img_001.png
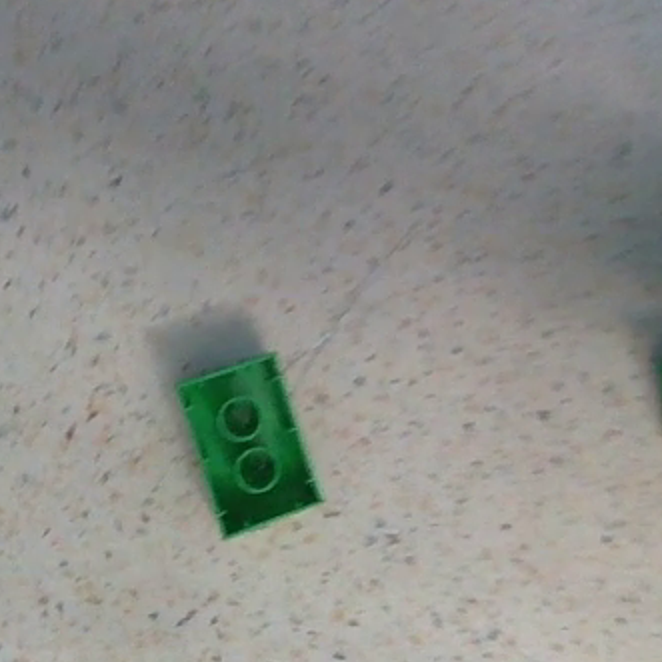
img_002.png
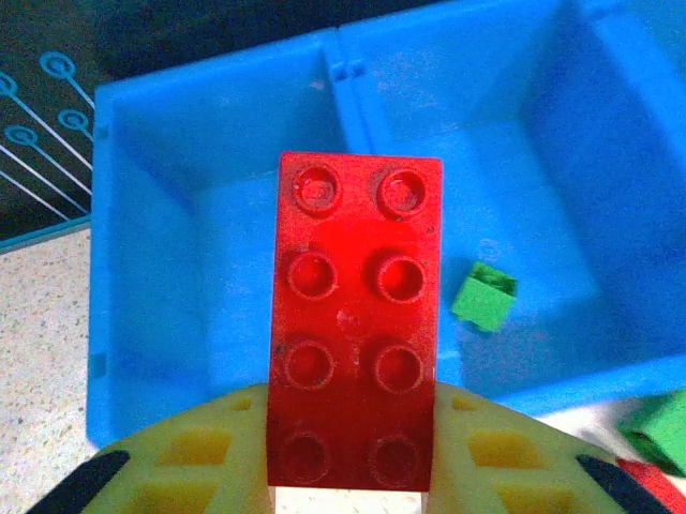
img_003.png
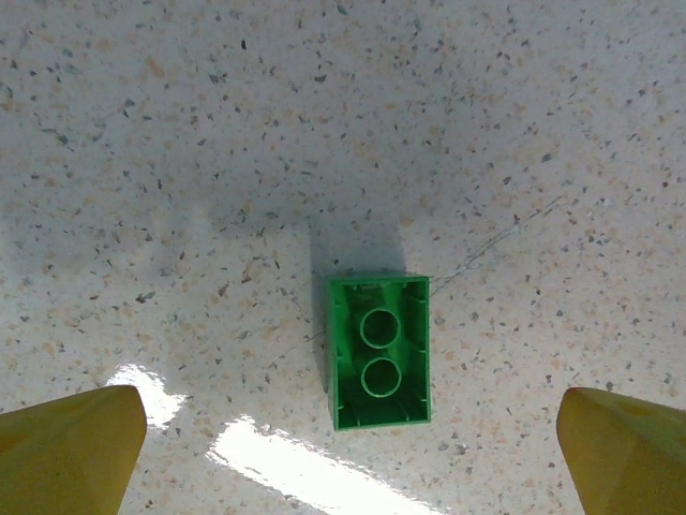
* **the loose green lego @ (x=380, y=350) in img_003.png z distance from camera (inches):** 5
